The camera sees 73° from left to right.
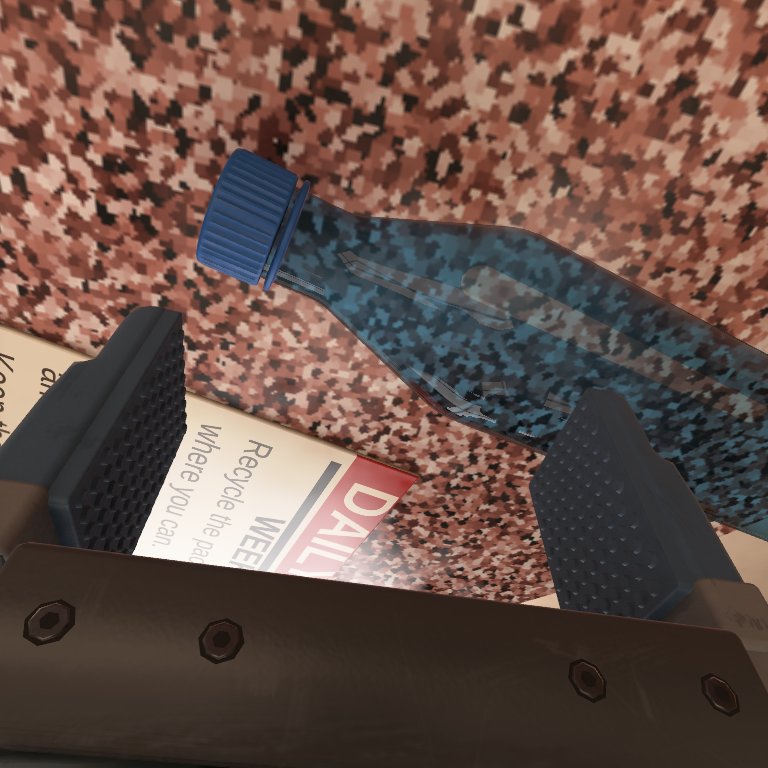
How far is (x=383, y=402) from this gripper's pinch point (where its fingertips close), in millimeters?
106

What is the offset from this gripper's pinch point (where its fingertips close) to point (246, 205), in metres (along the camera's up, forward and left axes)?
(0.052, 0.003, 0.034)

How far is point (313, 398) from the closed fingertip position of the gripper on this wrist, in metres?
0.109

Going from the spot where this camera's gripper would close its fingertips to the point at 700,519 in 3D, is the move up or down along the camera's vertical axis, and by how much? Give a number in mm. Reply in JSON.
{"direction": "down", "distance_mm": 19}

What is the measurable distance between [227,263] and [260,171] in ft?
0.084

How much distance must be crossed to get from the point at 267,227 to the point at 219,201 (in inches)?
0.52

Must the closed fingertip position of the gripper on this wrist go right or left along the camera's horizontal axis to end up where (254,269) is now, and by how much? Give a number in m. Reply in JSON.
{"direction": "left", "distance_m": 0.034}

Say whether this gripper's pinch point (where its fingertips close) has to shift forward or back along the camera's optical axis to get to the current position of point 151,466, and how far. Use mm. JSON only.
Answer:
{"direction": "back", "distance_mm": 23}

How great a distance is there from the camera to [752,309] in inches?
8.02

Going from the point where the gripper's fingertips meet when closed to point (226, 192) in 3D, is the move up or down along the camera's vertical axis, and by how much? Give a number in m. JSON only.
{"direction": "up", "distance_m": 0.055}

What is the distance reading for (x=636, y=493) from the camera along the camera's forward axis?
10.0 cm

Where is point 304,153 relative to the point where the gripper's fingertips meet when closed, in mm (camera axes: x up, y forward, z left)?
(81, 38, 24)

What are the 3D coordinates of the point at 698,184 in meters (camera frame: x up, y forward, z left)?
(0.067, 0.174, -0.105)

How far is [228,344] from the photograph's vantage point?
0.218m

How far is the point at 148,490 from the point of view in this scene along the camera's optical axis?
0.112m

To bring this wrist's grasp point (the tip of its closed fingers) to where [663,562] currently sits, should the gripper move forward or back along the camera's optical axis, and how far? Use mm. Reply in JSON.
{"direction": "back", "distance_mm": 41}

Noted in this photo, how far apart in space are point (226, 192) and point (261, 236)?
0.044 feet

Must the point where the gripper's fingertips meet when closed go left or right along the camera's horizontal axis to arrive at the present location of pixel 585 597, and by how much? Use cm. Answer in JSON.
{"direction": "right", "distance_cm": 4.4}

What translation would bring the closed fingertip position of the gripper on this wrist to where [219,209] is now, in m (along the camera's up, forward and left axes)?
(0.051, 0.002, 0.041)

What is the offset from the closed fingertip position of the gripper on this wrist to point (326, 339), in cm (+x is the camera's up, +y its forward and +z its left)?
(2.5, 8.4, 2.2)
